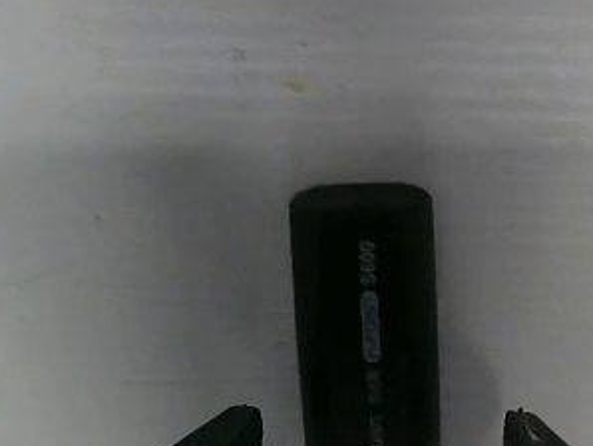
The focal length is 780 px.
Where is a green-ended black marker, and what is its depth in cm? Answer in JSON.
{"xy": [363, 239], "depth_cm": 12.8}
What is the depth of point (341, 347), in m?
0.14
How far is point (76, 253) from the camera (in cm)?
14.0
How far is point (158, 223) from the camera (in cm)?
13.7
